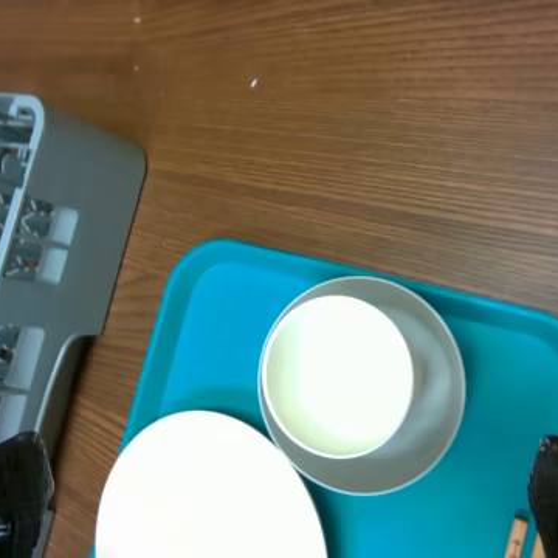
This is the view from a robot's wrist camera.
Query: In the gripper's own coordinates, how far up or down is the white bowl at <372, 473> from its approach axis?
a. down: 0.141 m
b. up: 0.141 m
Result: a
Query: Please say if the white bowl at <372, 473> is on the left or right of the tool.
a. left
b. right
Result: b
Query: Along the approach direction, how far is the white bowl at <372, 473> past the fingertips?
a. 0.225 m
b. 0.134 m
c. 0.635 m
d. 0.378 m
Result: b
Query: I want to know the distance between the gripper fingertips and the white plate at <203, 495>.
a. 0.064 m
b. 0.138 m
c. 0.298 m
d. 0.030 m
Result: c
